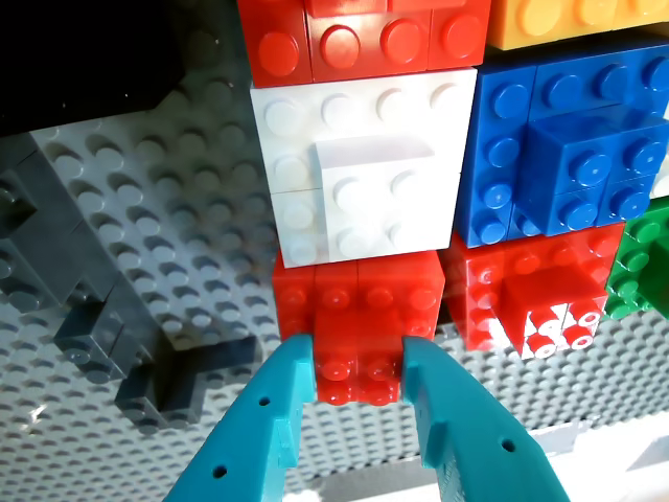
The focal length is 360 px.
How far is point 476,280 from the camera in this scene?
70 mm

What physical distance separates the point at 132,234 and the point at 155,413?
4.1 cm

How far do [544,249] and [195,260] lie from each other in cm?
7.0

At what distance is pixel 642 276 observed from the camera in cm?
7.3

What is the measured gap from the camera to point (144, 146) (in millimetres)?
65

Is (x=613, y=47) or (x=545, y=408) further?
(x=545, y=408)

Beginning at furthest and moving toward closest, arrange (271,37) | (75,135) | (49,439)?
1. (49,439)
2. (75,135)
3. (271,37)

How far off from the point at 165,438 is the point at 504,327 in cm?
10.9

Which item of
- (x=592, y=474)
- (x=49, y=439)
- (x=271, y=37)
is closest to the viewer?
(x=271, y=37)

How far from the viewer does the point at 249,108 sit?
2.49 inches

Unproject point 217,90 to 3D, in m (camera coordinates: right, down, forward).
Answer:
(-0.019, -0.026, 0.061)

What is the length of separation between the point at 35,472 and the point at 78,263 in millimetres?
106

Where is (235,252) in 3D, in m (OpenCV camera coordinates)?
(-0.021, 0.001, 0.081)

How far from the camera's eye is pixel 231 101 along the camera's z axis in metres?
0.06

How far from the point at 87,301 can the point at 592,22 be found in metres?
0.09

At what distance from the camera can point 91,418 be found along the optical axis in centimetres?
11.0

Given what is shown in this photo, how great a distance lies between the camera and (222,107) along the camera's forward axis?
0.06m

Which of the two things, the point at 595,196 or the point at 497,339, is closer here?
the point at 595,196

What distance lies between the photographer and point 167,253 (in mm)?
78

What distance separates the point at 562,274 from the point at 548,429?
0.405ft

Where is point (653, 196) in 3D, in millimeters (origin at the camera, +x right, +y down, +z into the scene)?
(55, -9, 63)

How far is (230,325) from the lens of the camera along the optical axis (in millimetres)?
94

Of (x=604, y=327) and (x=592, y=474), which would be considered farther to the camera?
(x=592, y=474)
